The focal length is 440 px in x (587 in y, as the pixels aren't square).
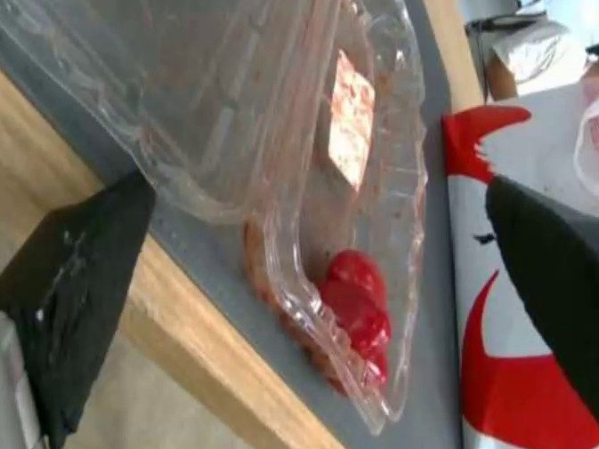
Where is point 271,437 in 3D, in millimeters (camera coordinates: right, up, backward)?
(-11, -59, -164)

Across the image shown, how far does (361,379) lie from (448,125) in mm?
344

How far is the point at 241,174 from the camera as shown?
0.511ft

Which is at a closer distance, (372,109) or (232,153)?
(232,153)

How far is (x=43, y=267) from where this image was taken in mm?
79

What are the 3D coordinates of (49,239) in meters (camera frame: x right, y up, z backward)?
(-0.051, -0.002, -0.086)

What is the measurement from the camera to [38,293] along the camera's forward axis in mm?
74

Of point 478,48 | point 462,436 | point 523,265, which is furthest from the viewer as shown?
point 478,48

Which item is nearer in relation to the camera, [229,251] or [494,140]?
[229,251]

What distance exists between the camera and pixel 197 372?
13.9 cm

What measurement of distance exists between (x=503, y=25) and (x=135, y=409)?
6.457 feet

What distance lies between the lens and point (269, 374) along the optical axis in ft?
0.521

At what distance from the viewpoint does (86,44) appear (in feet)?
0.359

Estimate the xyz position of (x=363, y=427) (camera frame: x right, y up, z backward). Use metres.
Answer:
(0.031, -0.074, -0.217)

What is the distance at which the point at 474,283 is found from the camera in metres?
0.373

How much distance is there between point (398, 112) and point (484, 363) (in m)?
0.187

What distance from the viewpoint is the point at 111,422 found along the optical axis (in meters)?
0.915

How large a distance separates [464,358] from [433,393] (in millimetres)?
66

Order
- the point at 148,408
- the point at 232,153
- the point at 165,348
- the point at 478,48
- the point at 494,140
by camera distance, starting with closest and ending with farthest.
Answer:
the point at 165,348, the point at 232,153, the point at 494,140, the point at 148,408, the point at 478,48

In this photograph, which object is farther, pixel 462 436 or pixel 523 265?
pixel 462 436

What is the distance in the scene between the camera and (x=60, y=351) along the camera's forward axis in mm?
79

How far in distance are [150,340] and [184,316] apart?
1.2 cm

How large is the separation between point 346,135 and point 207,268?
9.7 cm
